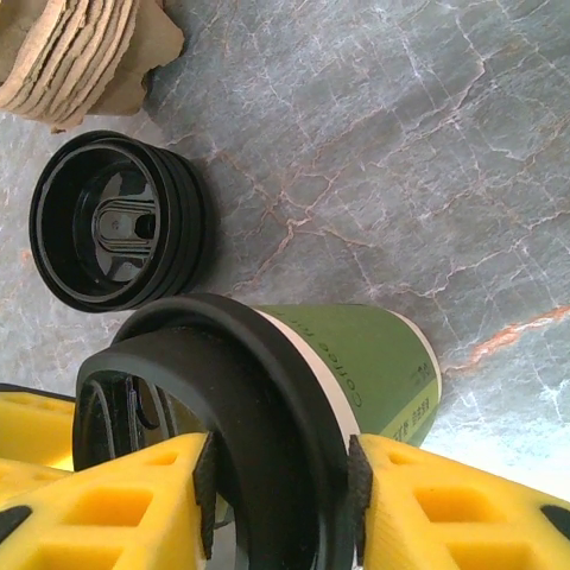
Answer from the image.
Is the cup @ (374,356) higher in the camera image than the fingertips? yes
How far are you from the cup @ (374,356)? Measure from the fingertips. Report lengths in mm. 56 millimetres
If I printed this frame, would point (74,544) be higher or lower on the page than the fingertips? lower
